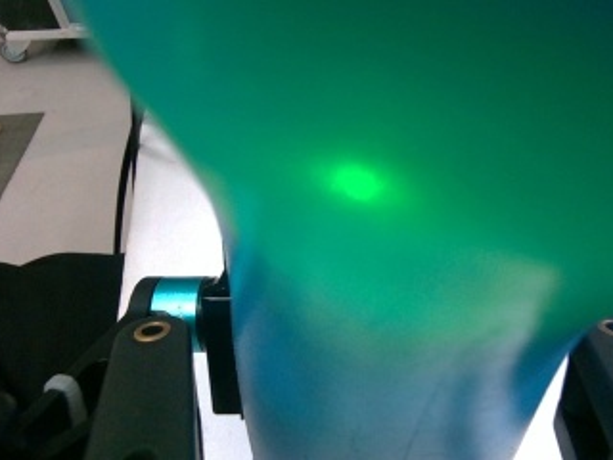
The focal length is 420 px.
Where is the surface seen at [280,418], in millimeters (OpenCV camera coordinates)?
(-5, 33, 74)

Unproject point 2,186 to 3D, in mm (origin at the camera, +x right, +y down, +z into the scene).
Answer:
(-895, -127, 1235)

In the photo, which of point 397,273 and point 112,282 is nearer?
point 397,273

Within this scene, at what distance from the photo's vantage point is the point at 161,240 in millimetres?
240

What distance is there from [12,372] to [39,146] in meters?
1.317

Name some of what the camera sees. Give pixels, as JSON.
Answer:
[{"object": "bottle", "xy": [407, 173]}]

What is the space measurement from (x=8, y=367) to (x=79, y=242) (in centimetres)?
88.6

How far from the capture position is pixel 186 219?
250 mm

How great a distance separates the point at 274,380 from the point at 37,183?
1.423m

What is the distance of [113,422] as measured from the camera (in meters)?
0.052

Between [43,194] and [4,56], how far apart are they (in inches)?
34.97

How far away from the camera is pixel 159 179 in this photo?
0.275 m

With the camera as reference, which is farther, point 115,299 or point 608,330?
point 115,299

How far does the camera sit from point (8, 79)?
1645 mm

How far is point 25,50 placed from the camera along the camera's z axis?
1.776 metres

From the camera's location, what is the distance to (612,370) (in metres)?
0.060

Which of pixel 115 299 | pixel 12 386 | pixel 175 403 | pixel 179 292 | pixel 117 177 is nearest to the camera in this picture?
pixel 175 403

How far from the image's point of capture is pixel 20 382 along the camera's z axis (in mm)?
284
